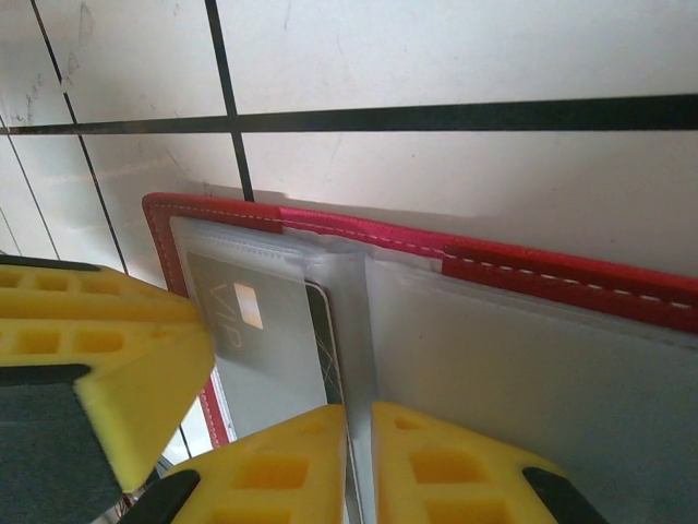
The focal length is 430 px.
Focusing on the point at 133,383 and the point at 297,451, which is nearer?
the point at 297,451

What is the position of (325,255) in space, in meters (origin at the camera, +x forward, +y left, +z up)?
(0.084, 0.005, 0.002)

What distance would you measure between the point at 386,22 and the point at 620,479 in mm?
80

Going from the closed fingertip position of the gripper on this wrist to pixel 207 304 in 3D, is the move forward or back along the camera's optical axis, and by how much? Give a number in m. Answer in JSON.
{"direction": "forward", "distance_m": 0.028}

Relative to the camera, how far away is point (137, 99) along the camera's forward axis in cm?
12.5

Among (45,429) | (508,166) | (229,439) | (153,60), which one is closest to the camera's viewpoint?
(508,166)

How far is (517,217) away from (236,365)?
8.9 centimetres

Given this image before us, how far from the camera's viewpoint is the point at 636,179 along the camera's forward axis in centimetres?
5.4

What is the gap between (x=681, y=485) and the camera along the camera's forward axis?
0.061 metres

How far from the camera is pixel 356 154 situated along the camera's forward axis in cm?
8.1

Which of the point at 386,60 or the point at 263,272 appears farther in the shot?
the point at 263,272

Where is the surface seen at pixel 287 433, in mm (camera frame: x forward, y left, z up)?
(75, 11, -29)

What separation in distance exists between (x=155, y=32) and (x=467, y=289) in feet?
0.325

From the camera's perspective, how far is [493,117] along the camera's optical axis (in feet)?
0.203

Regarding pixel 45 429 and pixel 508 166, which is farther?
pixel 45 429

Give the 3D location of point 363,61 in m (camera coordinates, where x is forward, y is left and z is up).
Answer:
(0.072, -0.003, 0.034)

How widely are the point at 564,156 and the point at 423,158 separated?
2.2cm

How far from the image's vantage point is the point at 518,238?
66 millimetres

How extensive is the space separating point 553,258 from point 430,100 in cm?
3.0

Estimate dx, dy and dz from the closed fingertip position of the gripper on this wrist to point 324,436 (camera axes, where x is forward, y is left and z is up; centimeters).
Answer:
(-1.8, 0.6, 0.5)

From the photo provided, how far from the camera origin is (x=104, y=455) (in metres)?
0.094

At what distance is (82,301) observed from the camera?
0.114 meters

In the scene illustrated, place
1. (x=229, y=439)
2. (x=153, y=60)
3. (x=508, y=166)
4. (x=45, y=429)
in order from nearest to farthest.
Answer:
1. (x=508, y=166)
2. (x=45, y=429)
3. (x=153, y=60)
4. (x=229, y=439)

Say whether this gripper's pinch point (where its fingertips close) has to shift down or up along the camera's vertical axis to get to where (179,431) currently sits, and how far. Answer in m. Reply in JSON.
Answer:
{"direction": "down", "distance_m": 0.054}

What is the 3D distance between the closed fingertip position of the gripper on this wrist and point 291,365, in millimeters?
22

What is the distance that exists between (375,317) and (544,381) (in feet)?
0.107

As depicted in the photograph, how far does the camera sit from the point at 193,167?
0.391 feet
